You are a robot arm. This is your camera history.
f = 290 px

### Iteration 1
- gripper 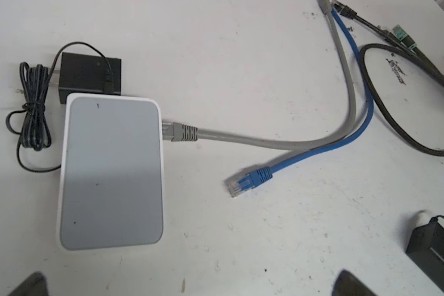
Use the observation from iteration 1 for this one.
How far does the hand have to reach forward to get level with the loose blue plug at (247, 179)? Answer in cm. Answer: About 14.0 cm.

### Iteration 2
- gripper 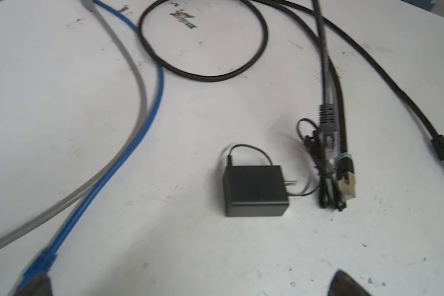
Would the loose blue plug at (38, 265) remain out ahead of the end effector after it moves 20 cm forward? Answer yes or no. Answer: No.
